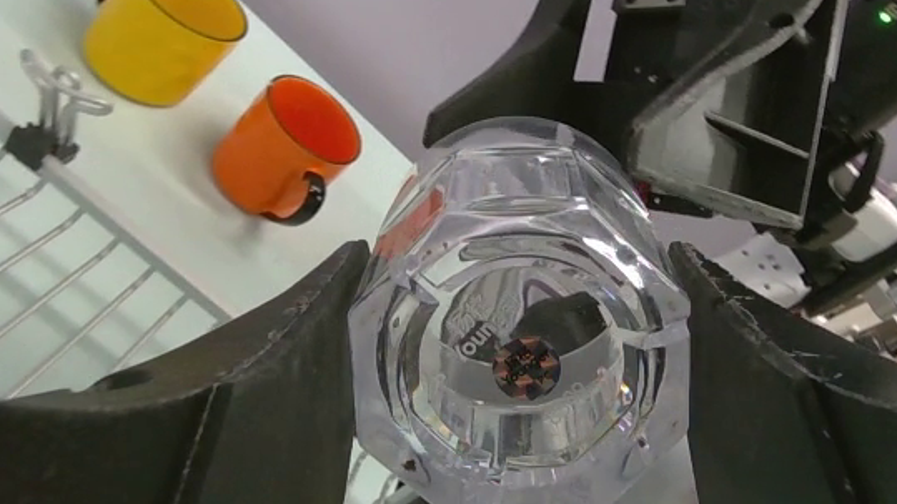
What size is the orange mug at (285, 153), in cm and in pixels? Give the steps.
True span ≈ 11.7 cm
Opposite edges: (243, 210), (330, 94)
Span in pixels = √((330 − 243)² + (210 − 94)²) = 145 px
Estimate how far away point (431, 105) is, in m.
0.786
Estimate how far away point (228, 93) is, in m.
0.586
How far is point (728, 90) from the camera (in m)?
0.201
